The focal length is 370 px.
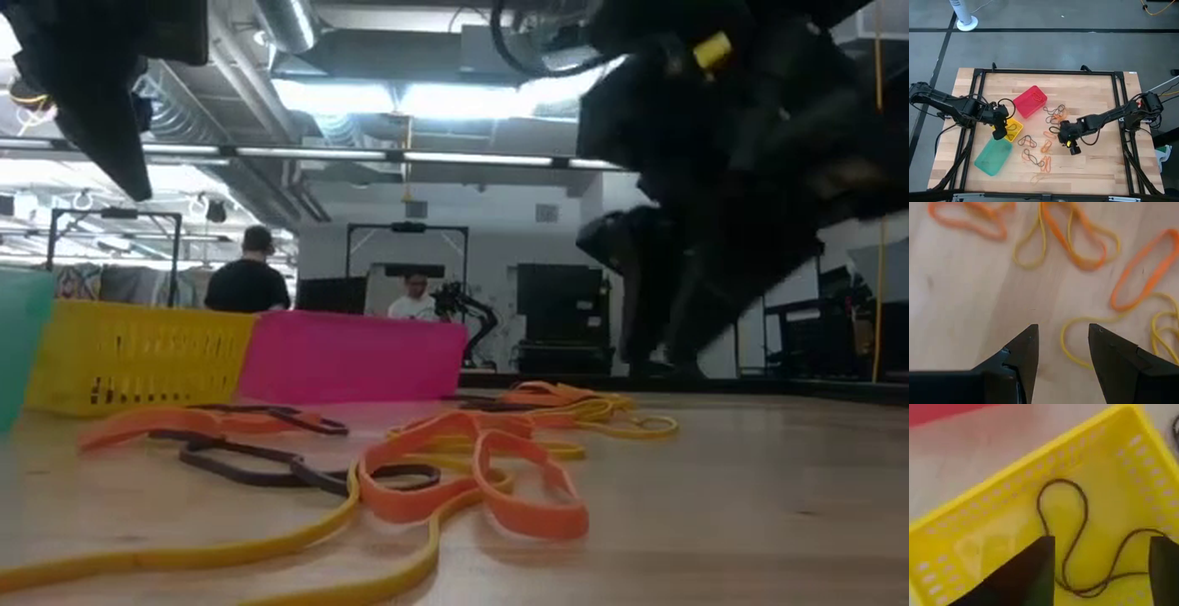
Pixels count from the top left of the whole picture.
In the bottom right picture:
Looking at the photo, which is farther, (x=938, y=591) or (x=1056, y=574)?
(x=1056, y=574)

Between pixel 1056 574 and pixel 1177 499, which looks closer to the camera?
pixel 1177 499

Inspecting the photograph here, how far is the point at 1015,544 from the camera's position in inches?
9.48

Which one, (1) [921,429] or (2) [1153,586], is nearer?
(2) [1153,586]

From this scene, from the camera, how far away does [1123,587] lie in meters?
0.238

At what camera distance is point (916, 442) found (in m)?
0.247

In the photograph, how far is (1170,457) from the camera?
189mm

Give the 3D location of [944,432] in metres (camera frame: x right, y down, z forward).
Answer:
(-0.067, -0.049, 0.248)

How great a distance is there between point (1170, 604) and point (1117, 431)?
143 mm

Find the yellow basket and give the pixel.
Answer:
[933,549]

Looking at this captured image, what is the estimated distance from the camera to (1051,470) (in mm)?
222

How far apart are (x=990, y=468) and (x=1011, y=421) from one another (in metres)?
0.036

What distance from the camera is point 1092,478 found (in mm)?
243

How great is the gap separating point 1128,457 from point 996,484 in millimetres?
86

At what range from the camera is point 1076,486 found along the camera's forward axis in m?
0.241

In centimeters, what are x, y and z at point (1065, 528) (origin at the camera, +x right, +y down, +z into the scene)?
(1.5, 1.5, 24.1)

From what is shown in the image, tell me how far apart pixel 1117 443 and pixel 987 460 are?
3.45 inches

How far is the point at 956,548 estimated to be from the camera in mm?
239
